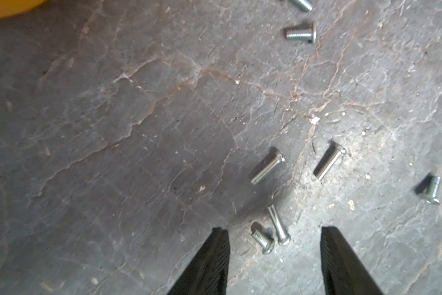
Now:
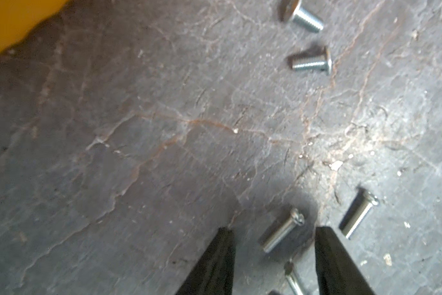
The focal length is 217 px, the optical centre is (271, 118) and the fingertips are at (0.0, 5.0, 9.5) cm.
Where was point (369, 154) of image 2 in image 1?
[341, 114]
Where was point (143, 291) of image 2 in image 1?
[145, 211]
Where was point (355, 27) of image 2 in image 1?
[336, 13]
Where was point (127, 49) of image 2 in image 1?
[157, 5]
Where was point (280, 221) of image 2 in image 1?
[267, 161]
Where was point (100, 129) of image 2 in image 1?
[127, 66]
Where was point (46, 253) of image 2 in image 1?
[66, 168]
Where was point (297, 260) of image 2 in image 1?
[278, 197]
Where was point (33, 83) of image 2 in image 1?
[76, 22]
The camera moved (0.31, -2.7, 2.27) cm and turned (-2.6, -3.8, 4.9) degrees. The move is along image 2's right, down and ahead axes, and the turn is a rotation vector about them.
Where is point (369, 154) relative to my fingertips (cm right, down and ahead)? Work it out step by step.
In image 1: (341, 114)
Lens distortion: small
Corrected for the turn = (341, 114) rotated by (2.6, 3.8, -4.9) degrees = (356, 97)
Disparity in y = 97 - 154 = -57 px
Pixels from centre = 97 - 118 = -21 px
Depth = (focal length * move down - pixels from centre * move ahead) / disparity = (217 * (-2.7) - (-21) * 2.27) / (-57) = (-585.9 - (-47.67)) / (-57) = -538.23 / (-57) = 9.4 cm
Right of the camera = (x - centre x) * depth / focal length = (369 - 271) * 9.4 / 217 = 4.2 cm
Down from the camera = (y - centre y) * depth / focal length = (154 - 118) * 9.4 / 217 = 1.6 cm
Offset = (right, down, depth) - fingertips = (4.2, 1.6, 9.4) - (0.0, 5.0, 9.5) = (4.2, -3.4, -0.1) cm
Between the fingers? no
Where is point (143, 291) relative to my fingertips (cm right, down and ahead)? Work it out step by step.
In image 1: (145, 211)
Lens distortion: small
Corrected for the turn = (145, 211) rotated by (2.6, 3.8, -4.9) degrees = (173, 206)
Disparity in y = 206 - 291 = -85 px
Pixels from centre = 206 - 118 = 88 px
Depth = (focal length * move down - pixels from centre * move ahead) / disparity = (217 * (-2.7) - 88 * 2.27) / (-85) = (-585.9 - 199.76) / (-85) = -785.66 / (-85) = 9.2 cm
Right of the camera ~ -5.5 cm
Down from the camera ~ 6.9 cm
Offset = (right, down, depth) - fingertips = (-5.5, 6.9, 9.2) - (0.0, 5.0, 9.5) = (-5.5, 1.9, -0.3) cm
Between the fingers? no
